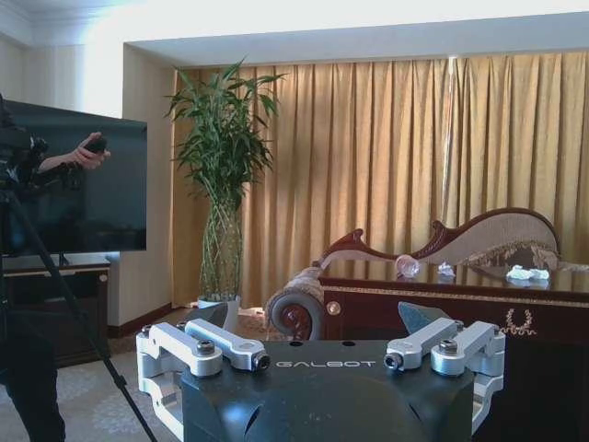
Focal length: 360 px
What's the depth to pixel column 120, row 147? 2.50 m.
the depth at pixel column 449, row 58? 3.03 m.
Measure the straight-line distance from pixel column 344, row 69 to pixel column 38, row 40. 2.47 m.
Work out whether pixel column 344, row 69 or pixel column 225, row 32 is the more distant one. Pixel column 344, row 69.
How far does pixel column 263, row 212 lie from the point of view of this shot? 3.33 m.
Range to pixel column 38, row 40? 2.80 m.
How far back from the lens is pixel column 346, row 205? 3.21 m.
